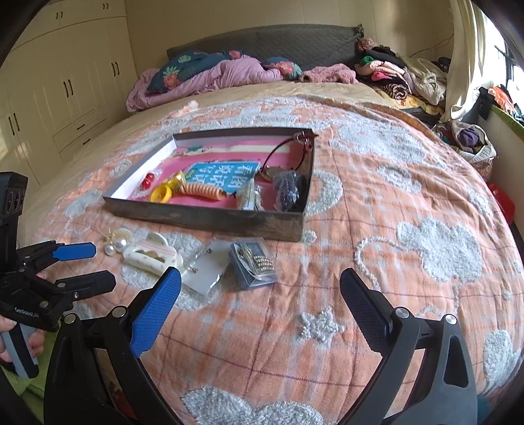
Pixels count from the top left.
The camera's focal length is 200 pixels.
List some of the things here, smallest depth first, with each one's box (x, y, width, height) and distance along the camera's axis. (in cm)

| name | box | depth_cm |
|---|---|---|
| white hair claw clip | [123, 232, 60, 44] | 18.6 |
| clear plastic bag | [181, 239, 50, 59] | 18.9 |
| pearl hair tie | [103, 227, 30, 29] | 21.0 |
| clear plastic bag | [273, 170, 32, 42] | 21.2 |
| yellow tape roll | [150, 184, 22, 19] | 27.6 |
| blue printed card | [185, 161, 75, 34] | 29.5 |
| clear plastic bag | [131, 169, 31, 30] | 29.7 |
| purple blanket | [126, 56, 158, 56] | 121.4 |

